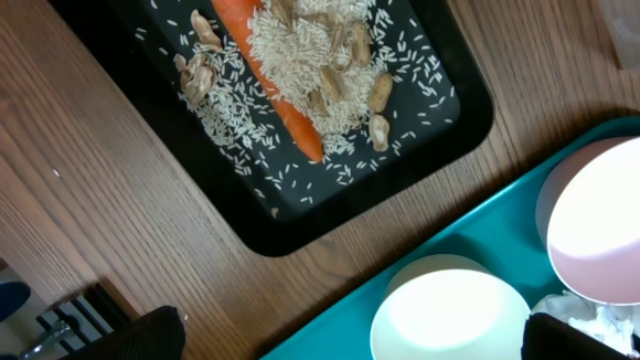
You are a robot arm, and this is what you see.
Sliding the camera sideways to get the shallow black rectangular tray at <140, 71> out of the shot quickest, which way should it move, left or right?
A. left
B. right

B. right

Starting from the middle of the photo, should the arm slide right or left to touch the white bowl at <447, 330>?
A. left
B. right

B. right

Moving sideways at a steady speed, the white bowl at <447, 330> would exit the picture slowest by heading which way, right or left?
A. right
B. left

B. left

